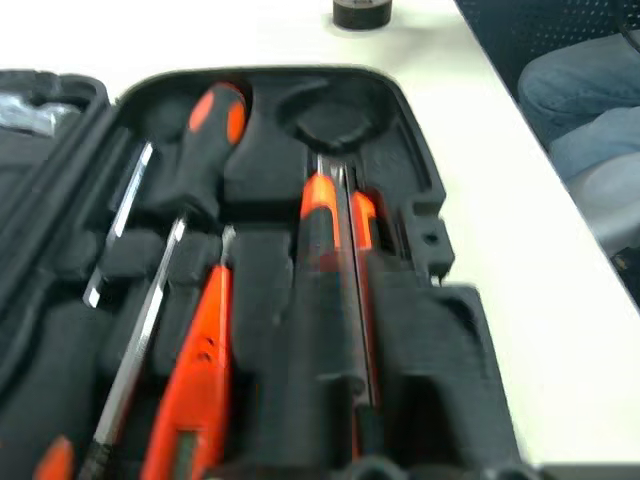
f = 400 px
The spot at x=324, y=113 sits 19.4 cm from the camera.
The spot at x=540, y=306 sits 13.5 cm from the camera.
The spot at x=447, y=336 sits 7.1 cm from the camera.
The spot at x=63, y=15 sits 31.8 cm from the camera.
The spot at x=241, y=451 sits 8.4 cm from the camera.
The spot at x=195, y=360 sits 9.5 cm from the camera.
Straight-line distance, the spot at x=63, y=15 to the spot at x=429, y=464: 40.7 cm.
